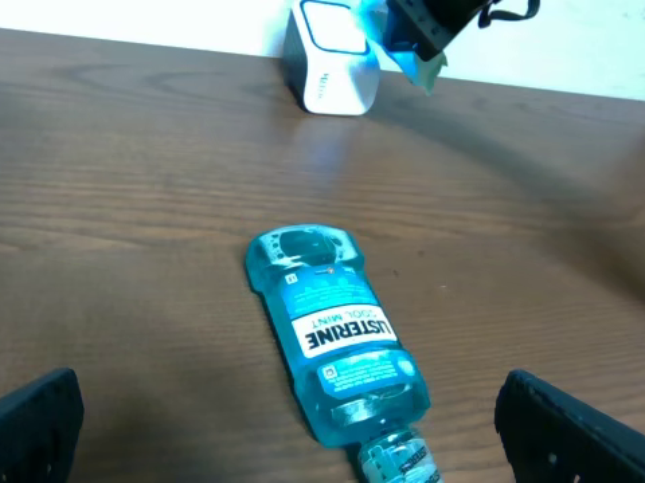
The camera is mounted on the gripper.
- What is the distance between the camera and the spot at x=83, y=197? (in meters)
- 0.305 m, roughly.
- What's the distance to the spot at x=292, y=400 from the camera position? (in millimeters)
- That's 240 mm.
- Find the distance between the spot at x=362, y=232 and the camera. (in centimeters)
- Somewhere near 36.3 cm.
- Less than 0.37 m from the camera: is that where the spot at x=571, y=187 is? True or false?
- False
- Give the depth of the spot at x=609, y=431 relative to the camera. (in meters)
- 0.070 m from the camera.
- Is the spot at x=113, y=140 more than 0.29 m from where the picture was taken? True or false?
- True
